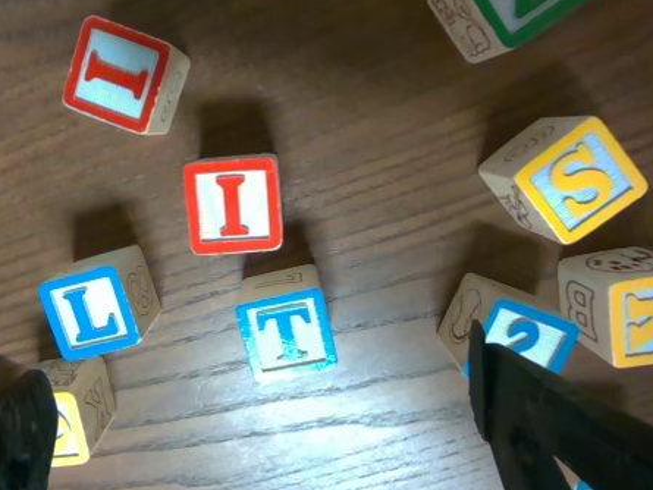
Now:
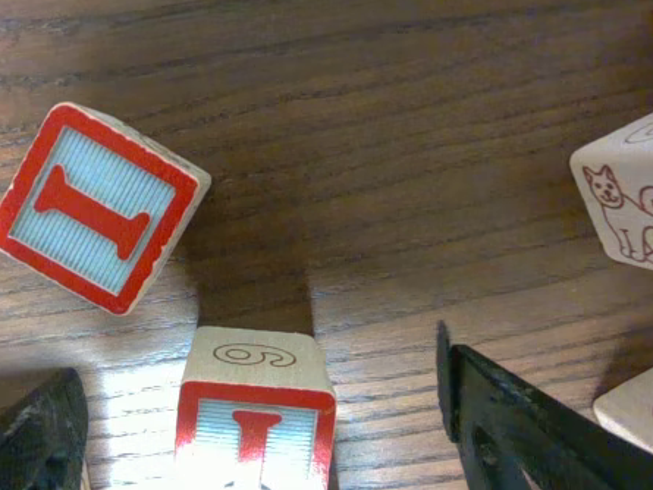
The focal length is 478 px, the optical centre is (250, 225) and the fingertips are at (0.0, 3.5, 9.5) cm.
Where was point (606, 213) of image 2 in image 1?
[452, 29]
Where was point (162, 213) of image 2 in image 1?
[154, 68]
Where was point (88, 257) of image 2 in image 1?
[118, 102]
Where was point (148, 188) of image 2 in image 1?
[144, 55]
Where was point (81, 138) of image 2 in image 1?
[103, 33]
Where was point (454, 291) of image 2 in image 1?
[363, 108]
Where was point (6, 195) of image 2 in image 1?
[69, 75]
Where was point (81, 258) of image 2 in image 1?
[114, 104]
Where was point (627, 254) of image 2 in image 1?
[471, 54]
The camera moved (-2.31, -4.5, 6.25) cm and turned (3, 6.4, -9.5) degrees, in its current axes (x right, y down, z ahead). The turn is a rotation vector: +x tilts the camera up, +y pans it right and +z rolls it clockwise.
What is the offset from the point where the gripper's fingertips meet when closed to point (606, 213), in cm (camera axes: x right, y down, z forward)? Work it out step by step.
In image 1: (452, 29)
Lens distortion: small
Without the rotation = (452, 29) rotated by (-3, -6.4, 9.5) degrees = (414, 94)
Disparity in x = 414 - 606 = -192 px
Pixels from centre = 414 - 250 = 164 px
Depth = (focal length * move right - pixels from centre * move ahead) / disparity = (478 * (-2.31) - 164 * 6.25) / (-192) = (-1104.18 - 1025) / (-192) = -2129.18 / (-192) = 11.1 cm
Right of the camera = (x - centre x) * depth / focal length = (606 - 250) * 11.1 / 478 = 8.3 cm
Down from the camera = (y - centre y) * depth / focal length = (213 - 225) * 11.1 / 478 = -0.3 cm
Offset = (right, down, depth) - fingertips = (8.3, -0.3, 11.1) - (0.0, 3.5, 9.5) = (8.3, -3.8, 1.6) cm
Between the fingers? no
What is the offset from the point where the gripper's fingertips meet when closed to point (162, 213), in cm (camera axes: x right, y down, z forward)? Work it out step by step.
In image 1: (154, 68)
Lens distortion: small
Without the rotation = (154, 68) rotated by (-3, -6.4, 9.5) degrees = (125, 73)
Disparity in y = 73 - 213 = -140 px
Pixels from centre = 73 - 225 = -152 px
Depth = (focal length * move down - pixels from centre * move ahead) / disparity = (478 * (-4.5) - (-152) * 6.25) / (-140) = (-2151 - (-950)) / (-140) = -1201 / (-140) = 8.6 cm
Right of the camera = (x - centre x) * depth / focal length = (162 - 250) * 8.6 / 478 = -1.6 cm
Down from the camera = (y - centre y) * depth / focal length = (213 - 225) * 8.6 / 478 = -0.2 cm
Offset = (right, down, depth) - fingertips = (-1.6, -0.2, 8.6) - (0.0, 3.5, 9.5) = (-1.6, -3.7, -0.9) cm
Between the fingers? no
